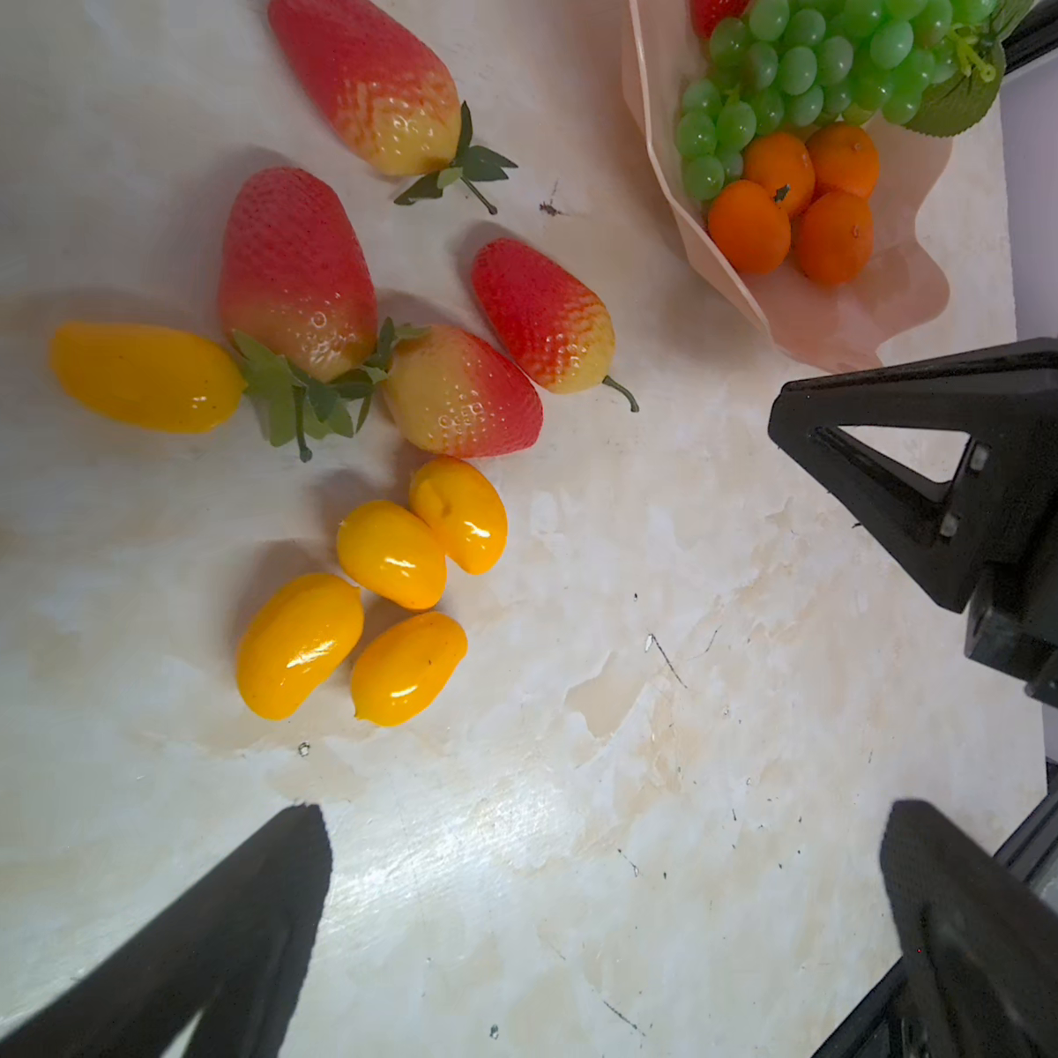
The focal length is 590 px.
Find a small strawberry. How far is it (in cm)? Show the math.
Location: (383, 90)
Opposite edges: (341, 137), (442, 62)
Span in pixels = √((442 - 341)² + (137 - 62)²) = 126 px
Physical span ≈ 3.8 cm
Distance from the camera = focal length · physical span / span in pixels = 590 · 3.8 / 126 = 17.8 cm
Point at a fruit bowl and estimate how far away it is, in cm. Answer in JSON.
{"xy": [830, 328], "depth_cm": 30.6}
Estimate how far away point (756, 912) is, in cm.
30.5
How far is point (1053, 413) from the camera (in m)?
0.14
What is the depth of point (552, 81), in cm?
24.8
